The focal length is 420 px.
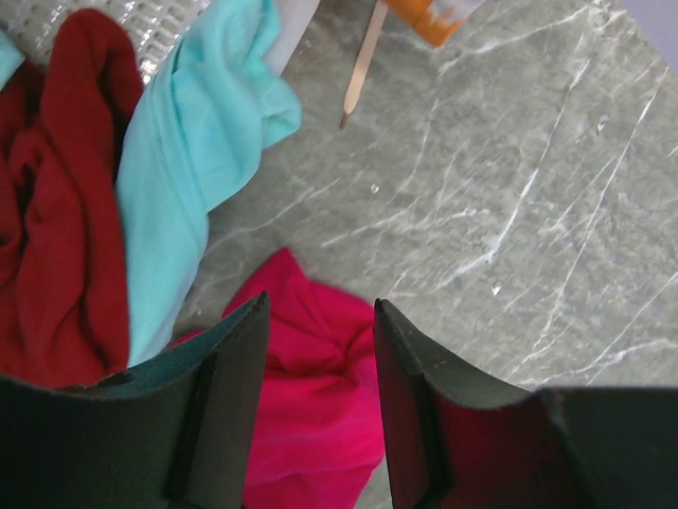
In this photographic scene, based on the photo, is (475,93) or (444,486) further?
(475,93)

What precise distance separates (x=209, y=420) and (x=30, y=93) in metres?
0.223

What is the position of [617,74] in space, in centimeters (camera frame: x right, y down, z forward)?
(27.6, -18.0, 40.5)

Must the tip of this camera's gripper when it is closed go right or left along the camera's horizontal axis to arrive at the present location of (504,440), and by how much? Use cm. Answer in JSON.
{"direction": "right", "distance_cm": 2.3}

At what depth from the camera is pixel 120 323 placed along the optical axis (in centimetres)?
20.9

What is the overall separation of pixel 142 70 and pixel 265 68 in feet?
0.420

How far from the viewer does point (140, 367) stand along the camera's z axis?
0.084 meters

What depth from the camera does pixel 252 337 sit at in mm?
120

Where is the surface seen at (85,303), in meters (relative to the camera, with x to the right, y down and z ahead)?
(-0.126, 0.023, 0.206)

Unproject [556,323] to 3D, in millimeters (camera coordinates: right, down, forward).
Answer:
(250, 76, 471)

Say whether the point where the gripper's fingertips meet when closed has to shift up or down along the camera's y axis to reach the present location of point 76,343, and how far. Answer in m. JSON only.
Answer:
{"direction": "down", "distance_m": 0.024}

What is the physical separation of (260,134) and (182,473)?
16.0 centimetres

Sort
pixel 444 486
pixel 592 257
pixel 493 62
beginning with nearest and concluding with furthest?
pixel 444 486
pixel 493 62
pixel 592 257

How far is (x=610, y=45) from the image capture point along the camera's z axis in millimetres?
394

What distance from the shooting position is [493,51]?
35.8cm

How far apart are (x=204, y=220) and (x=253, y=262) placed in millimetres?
129

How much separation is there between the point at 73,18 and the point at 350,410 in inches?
12.06

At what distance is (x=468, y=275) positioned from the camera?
1.356 feet

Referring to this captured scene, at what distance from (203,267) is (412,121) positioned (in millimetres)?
212

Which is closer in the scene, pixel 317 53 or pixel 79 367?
pixel 79 367

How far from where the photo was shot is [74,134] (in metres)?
0.202

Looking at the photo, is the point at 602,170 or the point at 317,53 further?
the point at 602,170

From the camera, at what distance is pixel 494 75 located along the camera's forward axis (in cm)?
36.5

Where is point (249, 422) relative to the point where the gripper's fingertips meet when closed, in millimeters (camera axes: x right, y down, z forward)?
(-20, 30, -30)

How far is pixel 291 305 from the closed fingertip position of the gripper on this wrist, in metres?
0.183

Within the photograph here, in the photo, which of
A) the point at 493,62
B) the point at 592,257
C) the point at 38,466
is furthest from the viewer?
the point at 592,257

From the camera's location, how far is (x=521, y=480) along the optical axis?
0.126 ft
